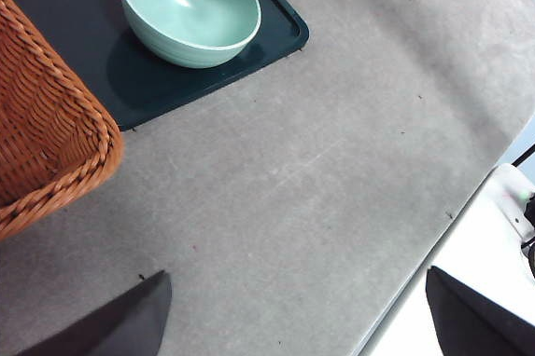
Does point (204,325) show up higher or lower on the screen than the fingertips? Lower
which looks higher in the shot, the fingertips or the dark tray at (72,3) The dark tray at (72,3)
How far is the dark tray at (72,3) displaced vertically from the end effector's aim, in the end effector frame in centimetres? 8.5 centimetres up
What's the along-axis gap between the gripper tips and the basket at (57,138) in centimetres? About 18.0 centimetres
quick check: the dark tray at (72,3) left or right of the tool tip Left
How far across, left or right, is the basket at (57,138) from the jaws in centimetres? 16.8 centimetres left
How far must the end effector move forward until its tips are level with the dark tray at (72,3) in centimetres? About 30.2 centimetres
